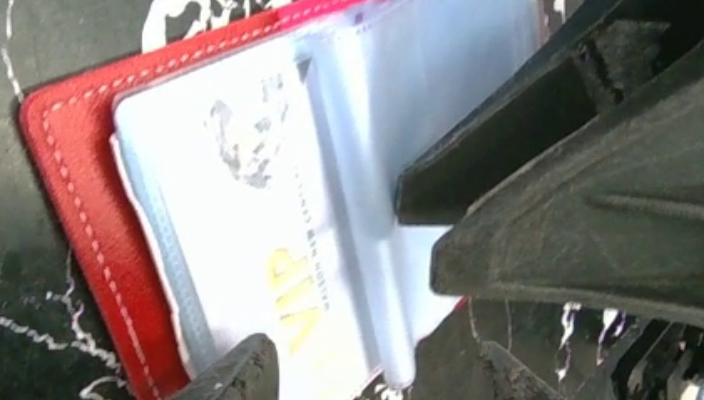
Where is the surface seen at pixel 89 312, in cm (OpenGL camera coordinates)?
(-5.1, -2.2, -14.1)

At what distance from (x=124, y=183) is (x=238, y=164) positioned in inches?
0.97

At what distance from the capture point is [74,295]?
13.8 centimetres

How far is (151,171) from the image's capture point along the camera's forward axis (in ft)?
0.45

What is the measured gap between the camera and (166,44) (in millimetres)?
143

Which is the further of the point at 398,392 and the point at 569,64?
the point at 398,392

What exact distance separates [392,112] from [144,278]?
0.243 feet

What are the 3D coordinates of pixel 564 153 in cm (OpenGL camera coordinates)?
(4.2, 0.9, -14.1)

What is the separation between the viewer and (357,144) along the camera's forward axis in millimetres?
175

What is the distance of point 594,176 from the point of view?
14.1 centimetres

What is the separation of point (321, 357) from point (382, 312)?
0.02 metres

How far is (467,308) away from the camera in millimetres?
241

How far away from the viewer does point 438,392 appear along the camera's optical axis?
0.24 meters

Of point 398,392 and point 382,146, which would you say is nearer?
point 382,146

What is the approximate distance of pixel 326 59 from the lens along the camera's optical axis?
16.5cm

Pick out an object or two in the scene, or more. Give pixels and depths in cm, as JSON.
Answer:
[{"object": "whitish card", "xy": [241, 240], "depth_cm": 15.6}, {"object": "card holder", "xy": [76, 174], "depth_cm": 13.2}]

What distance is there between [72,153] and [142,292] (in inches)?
1.23

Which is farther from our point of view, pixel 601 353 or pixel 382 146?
pixel 601 353
